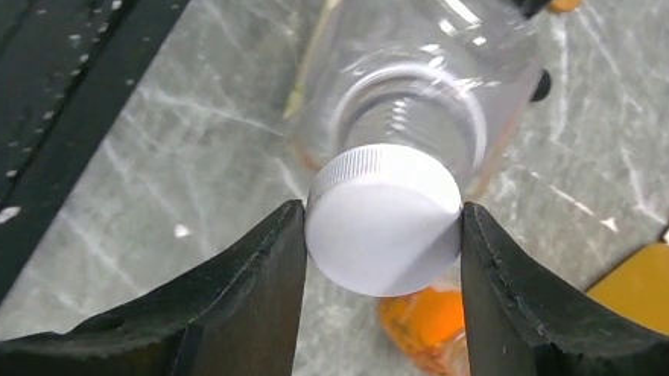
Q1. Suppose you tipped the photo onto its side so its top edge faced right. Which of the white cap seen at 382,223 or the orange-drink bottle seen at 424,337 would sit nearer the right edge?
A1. The white cap

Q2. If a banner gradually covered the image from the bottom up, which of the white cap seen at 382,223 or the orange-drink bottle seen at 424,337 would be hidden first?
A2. The orange-drink bottle

